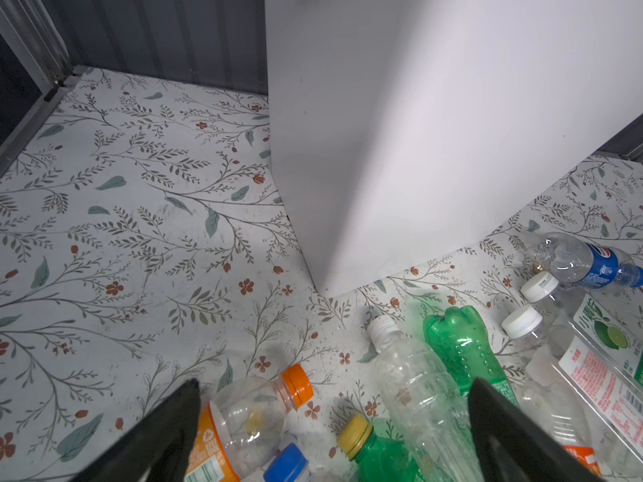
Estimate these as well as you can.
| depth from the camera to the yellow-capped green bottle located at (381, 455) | 23 centimeters. |
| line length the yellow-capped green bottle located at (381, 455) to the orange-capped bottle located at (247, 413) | 12 centimeters. |
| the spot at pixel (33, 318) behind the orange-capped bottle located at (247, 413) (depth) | 6 centimeters. |
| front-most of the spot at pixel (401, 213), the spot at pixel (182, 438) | The spot at pixel (182, 438). |
